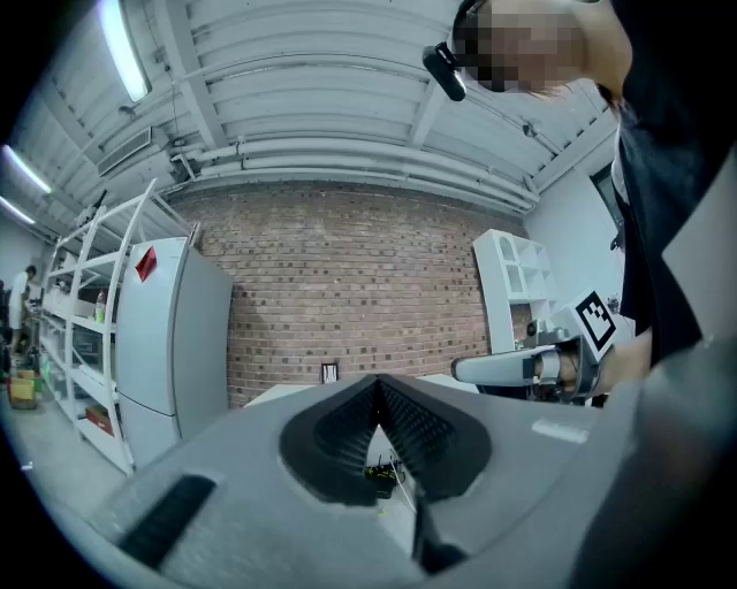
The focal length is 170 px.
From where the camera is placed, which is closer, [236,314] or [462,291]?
[236,314]

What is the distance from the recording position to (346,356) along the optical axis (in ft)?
3.870

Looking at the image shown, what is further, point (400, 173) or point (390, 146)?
point (400, 173)

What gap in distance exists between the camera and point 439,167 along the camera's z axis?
4.673ft

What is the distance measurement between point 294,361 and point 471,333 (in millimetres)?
1462

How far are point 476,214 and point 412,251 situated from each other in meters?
1.078

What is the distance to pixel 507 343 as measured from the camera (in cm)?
115.3

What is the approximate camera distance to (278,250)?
126.8 cm

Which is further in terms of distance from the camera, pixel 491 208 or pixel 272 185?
pixel 491 208

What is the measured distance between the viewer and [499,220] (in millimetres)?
1859

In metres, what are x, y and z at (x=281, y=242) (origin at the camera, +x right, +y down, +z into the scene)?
(-0.749, -0.402, 1.289)

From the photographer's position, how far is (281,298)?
119.1 centimetres

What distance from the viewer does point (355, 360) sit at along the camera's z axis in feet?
3.883

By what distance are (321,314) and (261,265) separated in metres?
0.626

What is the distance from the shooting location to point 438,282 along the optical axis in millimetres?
1455

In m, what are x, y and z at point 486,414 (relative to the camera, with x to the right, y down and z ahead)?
(0.047, 0.051, 0.055)

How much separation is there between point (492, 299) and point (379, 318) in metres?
1.000
